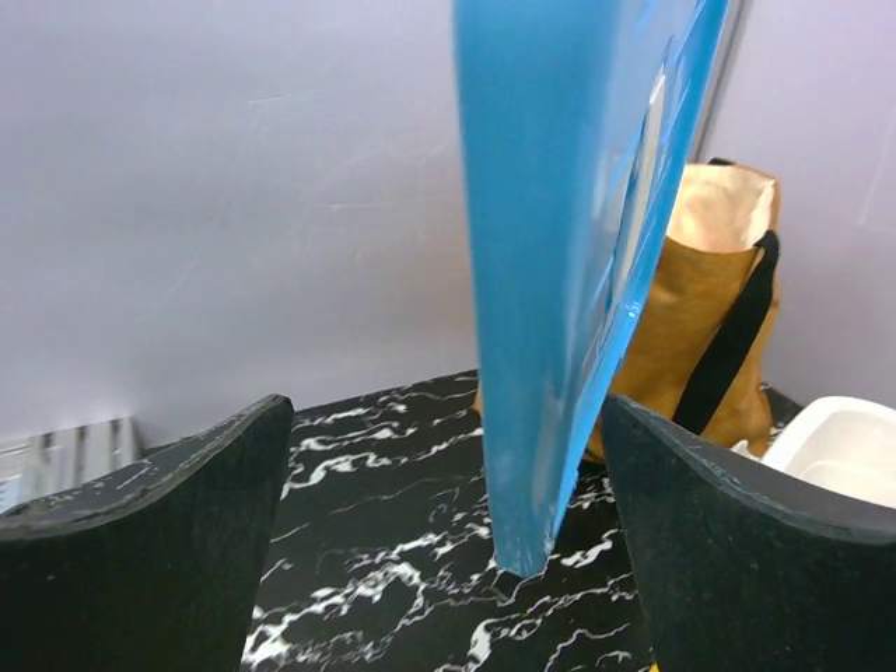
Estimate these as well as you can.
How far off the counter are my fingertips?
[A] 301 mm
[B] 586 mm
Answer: A
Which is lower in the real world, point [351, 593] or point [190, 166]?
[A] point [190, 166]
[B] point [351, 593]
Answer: B
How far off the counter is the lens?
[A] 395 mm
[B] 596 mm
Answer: A
